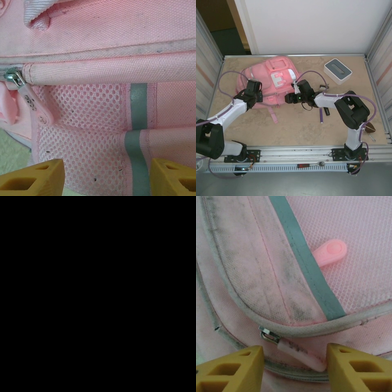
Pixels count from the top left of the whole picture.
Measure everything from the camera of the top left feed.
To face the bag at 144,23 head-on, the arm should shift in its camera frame up.
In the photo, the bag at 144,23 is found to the right of the gripper.
